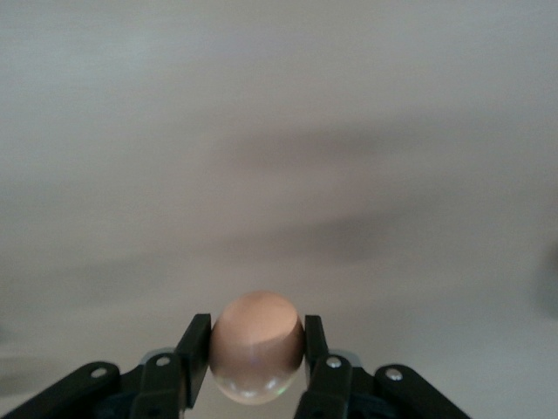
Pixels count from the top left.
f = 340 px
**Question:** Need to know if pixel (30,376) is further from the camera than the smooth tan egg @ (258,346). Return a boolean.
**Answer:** true

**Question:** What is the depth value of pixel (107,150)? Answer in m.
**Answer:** 0.270 meters

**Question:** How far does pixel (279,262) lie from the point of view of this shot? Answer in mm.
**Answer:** 319 millimeters

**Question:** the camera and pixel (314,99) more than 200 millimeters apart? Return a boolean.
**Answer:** true

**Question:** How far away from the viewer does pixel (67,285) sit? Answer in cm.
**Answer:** 30.5 centimeters

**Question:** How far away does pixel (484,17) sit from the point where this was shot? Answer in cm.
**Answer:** 26.7 centimeters

